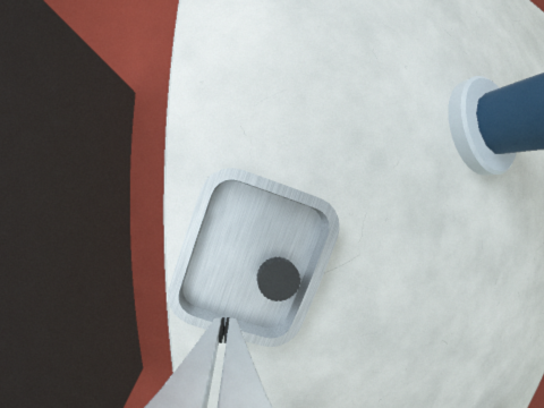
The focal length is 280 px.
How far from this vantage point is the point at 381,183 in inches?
7.68

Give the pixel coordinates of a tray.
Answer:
(243, 248)

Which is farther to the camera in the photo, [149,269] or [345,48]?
[149,269]

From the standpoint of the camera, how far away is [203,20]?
0.566 ft

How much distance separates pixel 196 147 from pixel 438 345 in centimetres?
27.3

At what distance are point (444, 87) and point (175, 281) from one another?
10.39 inches

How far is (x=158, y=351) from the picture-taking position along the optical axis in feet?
2.813

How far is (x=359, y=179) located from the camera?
193 mm

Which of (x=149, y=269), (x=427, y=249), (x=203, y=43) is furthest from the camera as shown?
(x=149, y=269)

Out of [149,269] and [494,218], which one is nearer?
[494,218]

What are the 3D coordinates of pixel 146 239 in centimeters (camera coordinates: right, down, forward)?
(-40.4, 11.7, 83.9)

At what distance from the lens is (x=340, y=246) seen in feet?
0.632

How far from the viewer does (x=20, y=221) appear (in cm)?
31.1

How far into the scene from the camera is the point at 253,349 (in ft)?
0.617

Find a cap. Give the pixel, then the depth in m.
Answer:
(278,279), 0.173 m

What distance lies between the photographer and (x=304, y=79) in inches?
7.26

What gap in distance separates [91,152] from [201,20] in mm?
529

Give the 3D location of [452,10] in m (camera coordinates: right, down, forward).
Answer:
(0.196, -0.199, 0.203)

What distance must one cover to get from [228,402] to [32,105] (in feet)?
1.656
